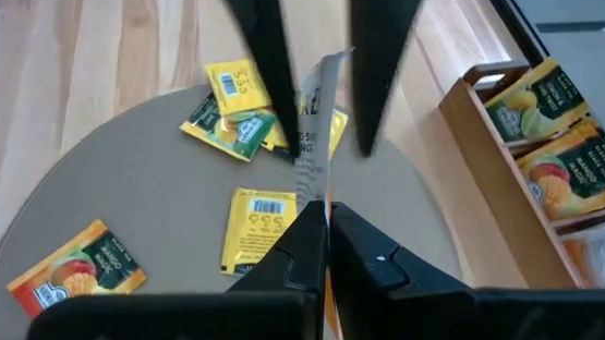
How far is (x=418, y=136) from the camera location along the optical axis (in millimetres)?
375

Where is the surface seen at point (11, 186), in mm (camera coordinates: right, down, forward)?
(-249, 15, 298)

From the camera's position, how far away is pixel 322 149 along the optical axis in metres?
0.116

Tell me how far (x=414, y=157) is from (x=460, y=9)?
260 millimetres

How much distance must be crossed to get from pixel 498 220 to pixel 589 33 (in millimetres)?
2098

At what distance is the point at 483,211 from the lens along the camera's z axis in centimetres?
34.5

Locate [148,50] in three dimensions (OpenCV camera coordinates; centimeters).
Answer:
(-16.9, -13.1, 38.3)

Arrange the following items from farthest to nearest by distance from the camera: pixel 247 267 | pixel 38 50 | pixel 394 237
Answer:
1. pixel 38 50
2. pixel 394 237
3. pixel 247 267

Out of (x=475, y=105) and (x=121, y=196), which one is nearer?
(x=121, y=196)

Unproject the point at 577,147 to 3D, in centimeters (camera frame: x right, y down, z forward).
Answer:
(23.8, -1.9, 30.7)

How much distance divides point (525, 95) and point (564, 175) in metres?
0.090

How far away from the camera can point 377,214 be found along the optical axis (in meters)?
0.329

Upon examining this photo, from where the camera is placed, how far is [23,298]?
0.260 m

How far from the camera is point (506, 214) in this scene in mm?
327

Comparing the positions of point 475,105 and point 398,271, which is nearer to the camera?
point 398,271

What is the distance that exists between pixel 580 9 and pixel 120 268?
250.1 cm

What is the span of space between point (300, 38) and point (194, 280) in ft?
0.957

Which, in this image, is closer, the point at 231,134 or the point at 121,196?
the point at 121,196

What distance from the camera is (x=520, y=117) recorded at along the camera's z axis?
354 millimetres

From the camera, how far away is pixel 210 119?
348mm

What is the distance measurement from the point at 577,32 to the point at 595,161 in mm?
2031

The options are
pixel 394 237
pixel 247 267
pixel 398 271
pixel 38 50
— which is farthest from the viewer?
pixel 38 50

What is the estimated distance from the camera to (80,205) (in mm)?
299
